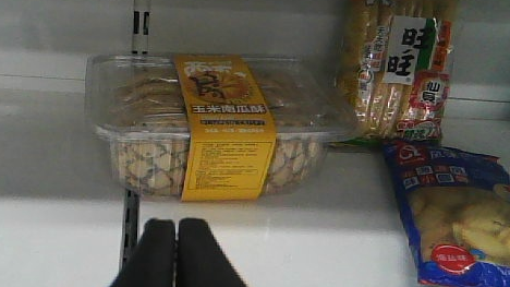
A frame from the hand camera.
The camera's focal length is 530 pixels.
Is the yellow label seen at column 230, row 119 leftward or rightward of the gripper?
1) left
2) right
2) right
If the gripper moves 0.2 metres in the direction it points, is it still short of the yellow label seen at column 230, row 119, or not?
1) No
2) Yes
2) Yes
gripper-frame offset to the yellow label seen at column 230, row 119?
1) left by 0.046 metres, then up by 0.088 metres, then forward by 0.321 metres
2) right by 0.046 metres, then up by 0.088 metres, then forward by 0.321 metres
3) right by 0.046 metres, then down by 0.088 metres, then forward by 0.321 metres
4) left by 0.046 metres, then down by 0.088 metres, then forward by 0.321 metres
3) right by 0.046 metres, then down by 0.088 metres, then forward by 0.321 metres
